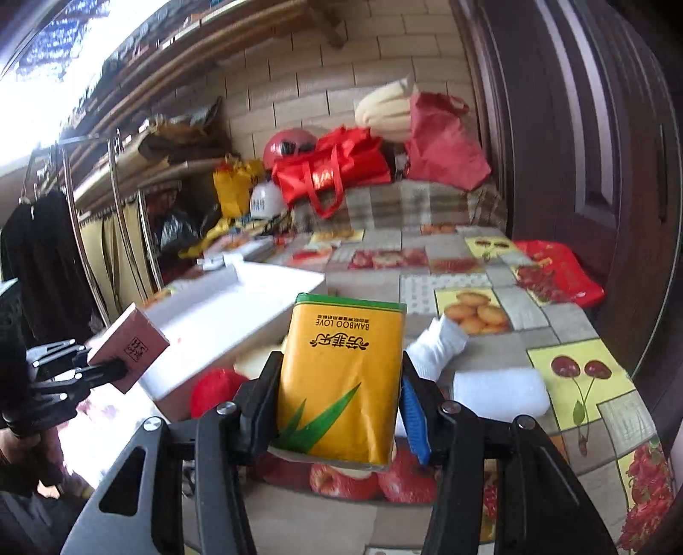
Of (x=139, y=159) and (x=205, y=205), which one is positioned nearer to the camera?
(x=139, y=159)

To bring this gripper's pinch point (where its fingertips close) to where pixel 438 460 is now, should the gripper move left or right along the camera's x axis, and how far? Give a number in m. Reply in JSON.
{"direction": "right", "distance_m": 0.028}

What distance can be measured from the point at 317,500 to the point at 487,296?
1.157 feet

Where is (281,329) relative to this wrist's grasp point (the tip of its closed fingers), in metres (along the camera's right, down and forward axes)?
(-0.076, 0.016, 0.208)

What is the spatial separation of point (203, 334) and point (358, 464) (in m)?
0.36

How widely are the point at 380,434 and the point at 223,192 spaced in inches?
45.77

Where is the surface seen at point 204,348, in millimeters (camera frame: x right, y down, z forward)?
(-191, 83, 334)

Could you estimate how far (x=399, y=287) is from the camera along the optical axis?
1.421 feet

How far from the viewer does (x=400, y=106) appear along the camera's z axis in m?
0.71

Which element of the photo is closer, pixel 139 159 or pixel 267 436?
pixel 267 436

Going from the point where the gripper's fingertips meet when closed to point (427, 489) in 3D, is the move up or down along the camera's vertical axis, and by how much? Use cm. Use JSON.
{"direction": "down", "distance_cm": 10.9}

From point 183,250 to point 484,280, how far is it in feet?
4.36

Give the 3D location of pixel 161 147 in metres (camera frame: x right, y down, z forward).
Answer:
(-0.693, -0.557, 0.747)

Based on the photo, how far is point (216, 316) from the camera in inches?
16.23

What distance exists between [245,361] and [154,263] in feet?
3.75

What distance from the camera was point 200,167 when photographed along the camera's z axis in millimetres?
982

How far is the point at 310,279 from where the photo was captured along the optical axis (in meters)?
0.41

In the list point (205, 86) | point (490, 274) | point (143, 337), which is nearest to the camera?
point (143, 337)

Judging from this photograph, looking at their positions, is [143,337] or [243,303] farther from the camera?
[243,303]

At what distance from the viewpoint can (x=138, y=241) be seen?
998 mm

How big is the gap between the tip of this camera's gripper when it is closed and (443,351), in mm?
160

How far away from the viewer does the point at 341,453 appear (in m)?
0.08

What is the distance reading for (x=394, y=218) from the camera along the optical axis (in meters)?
0.83

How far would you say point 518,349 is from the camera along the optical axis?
0.25 m

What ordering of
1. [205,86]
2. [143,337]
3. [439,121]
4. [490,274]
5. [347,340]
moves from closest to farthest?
[347,340] → [143,337] → [490,274] → [439,121] → [205,86]

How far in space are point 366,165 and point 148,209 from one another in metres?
1.04

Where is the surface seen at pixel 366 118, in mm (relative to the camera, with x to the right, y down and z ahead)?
(98, -607, 787)
